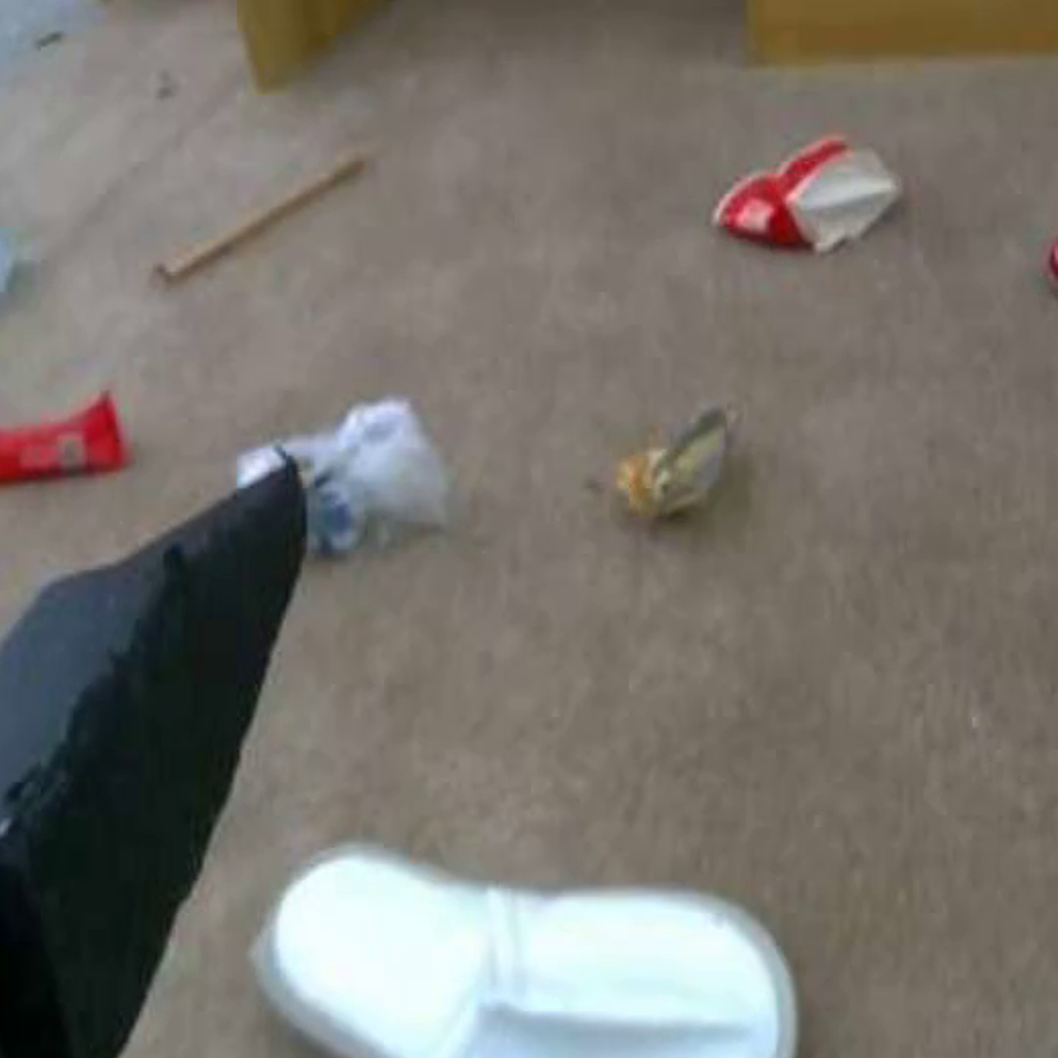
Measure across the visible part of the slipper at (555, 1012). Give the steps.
True size ≈ 26.5 cm
Edge pixels: (257, 970), (793, 1046)
Size in the image = √((793 - 257)² + (1046 - 970)²) = 541 px
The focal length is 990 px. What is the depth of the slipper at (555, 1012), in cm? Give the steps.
Depth = focal length · true size / size in the image = 990 · 26.5 / 541 = 48.5 cm
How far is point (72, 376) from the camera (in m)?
0.93
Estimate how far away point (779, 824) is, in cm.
52.5
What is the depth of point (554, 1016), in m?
0.45
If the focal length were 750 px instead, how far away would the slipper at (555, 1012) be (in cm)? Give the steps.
Depth = focal length · true size / size in the image = 750 · 26.5 / 541 = 36.7 cm
